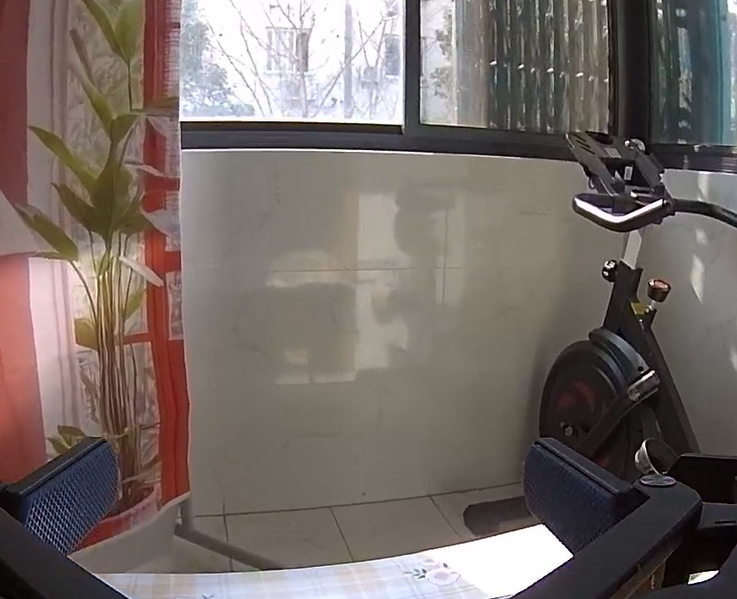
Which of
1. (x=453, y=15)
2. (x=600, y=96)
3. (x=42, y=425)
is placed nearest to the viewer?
(x=42, y=425)

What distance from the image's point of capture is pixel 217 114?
162.4cm

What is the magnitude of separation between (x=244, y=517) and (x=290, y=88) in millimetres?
1184

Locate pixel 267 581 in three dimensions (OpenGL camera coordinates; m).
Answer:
(-0.110, -0.321, -0.666)

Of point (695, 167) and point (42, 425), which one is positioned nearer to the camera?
point (42, 425)

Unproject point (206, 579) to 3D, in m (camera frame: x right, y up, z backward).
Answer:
(-0.182, -0.323, -0.666)

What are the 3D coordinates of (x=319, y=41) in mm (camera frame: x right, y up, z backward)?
(-127, 710, -1647)

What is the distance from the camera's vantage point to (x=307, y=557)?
4.983ft

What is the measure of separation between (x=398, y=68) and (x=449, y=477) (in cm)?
118.8

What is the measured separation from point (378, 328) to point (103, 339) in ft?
2.476

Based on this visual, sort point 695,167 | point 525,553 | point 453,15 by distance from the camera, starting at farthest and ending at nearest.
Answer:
point 453,15, point 695,167, point 525,553

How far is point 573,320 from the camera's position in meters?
1.818

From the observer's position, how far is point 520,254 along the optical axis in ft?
5.721

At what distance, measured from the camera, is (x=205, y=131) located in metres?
1.585

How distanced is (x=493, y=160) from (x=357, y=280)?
1.614ft

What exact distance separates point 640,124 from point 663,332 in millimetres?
726

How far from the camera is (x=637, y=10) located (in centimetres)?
181.4

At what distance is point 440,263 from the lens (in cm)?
169.2

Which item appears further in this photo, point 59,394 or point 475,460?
point 475,460

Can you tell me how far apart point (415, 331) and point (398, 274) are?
16.4 cm

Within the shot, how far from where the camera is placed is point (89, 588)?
0.066 m

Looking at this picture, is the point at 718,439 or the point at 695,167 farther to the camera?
the point at 695,167

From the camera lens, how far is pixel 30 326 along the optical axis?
996 mm
